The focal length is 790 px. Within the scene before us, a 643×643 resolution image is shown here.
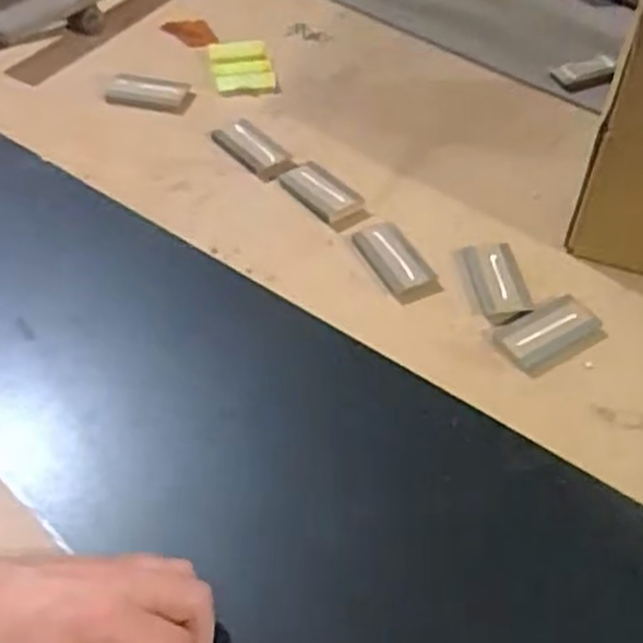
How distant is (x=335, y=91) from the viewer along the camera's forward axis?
0.930m

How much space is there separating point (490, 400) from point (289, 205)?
11.14 inches

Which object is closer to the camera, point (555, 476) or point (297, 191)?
point (555, 476)

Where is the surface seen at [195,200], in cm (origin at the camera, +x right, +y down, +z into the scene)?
(-11.9, -11.7, 78.8)

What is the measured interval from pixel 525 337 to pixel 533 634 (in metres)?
0.227

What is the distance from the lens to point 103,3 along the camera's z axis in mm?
857

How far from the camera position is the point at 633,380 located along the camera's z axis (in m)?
0.581

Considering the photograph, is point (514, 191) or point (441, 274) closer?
point (441, 274)

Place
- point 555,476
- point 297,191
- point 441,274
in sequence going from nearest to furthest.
point 555,476, point 441,274, point 297,191

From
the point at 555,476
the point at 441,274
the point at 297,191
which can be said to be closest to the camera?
the point at 555,476

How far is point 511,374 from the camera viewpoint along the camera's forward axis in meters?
0.586

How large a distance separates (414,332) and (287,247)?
148 millimetres

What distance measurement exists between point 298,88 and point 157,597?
2.135 feet

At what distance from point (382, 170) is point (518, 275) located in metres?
0.190

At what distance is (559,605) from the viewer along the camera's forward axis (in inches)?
18.59

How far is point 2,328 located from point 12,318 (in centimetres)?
1.6

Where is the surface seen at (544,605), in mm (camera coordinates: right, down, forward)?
(137, 174, 473)

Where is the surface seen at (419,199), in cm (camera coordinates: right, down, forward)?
(9.3, -11.3, 73.5)

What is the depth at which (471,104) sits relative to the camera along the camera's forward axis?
890mm

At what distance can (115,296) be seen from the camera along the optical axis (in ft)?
2.518

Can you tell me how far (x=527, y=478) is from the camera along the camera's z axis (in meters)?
0.535

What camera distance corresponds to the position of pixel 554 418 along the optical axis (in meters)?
0.561
